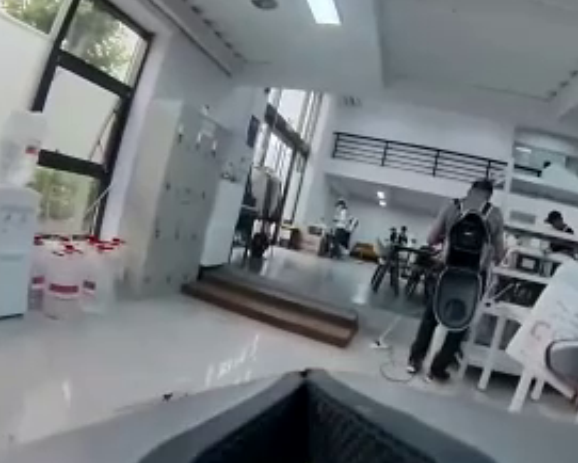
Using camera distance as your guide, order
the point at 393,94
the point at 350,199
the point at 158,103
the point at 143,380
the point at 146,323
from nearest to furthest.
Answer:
the point at 143,380, the point at 146,323, the point at 158,103, the point at 393,94, the point at 350,199

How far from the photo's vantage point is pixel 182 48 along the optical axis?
3064 mm

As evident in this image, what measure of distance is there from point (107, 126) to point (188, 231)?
1.344 metres

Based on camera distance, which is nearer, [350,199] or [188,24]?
[188,24]

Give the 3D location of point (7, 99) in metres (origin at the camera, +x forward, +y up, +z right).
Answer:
(1.877, 0.972, -2.144)

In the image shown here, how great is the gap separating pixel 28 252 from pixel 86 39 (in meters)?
1.930

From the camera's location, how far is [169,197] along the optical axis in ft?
9.379

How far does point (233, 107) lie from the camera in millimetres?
4237

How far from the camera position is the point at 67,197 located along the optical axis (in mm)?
2695

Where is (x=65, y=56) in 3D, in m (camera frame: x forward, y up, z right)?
(2.188, 1.453, -1.905)

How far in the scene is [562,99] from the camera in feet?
8.180

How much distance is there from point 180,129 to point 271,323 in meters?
2.033

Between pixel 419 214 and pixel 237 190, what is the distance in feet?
9.072

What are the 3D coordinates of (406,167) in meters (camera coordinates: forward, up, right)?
(4.567, 0.951, 1.753)

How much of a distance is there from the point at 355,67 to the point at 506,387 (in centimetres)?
361.9

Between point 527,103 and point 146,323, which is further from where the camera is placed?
point 527,103

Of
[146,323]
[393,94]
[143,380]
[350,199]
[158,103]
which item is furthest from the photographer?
[350,199]

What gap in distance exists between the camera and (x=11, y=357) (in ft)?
4.589

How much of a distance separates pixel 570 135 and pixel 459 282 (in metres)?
2.263

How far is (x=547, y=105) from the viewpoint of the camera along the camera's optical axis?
2764 mm

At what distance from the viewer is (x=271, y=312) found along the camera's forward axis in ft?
10.381

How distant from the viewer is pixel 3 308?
1674mm

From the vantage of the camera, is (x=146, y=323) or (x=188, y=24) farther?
(x=188, y=24)
